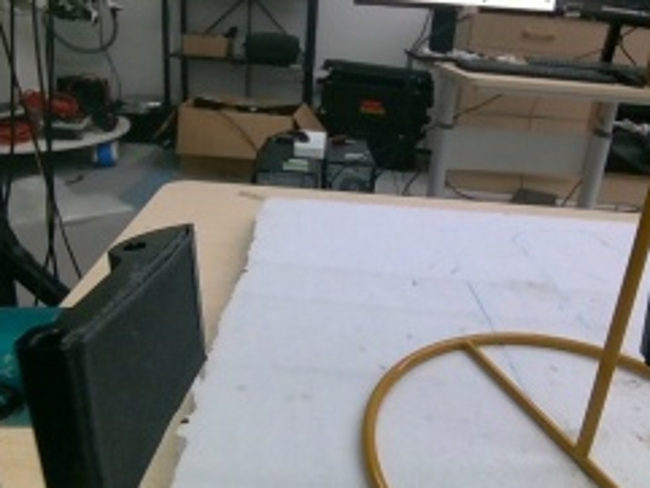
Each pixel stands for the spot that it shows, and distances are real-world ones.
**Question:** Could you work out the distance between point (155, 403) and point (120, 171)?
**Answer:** about 280 cm

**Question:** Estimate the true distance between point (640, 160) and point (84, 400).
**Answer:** about 323 cm

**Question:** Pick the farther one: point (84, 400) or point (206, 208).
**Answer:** point (206, 208)

